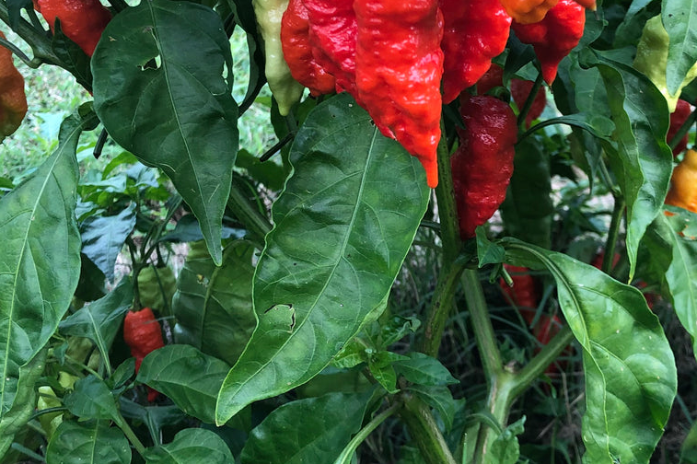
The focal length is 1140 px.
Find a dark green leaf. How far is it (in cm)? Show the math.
Position in the image: (326, 249)
Endpoints: (219, 423), (374, 127)
Apparent size = √((374 - 219)² + (423 - 127)²) = 334 px
Actual size ≈ 9.3 cm
Distance = focal length · actual size / apparent size = 1140 · 9.3 / 334 = 31.7 cm
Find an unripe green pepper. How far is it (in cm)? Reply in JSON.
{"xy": [272, 30], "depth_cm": 32.9}
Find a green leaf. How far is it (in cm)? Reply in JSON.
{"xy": [0, 312], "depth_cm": 32.8}
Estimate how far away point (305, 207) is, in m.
0.32
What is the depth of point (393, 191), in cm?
32.3
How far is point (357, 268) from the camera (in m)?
0.32
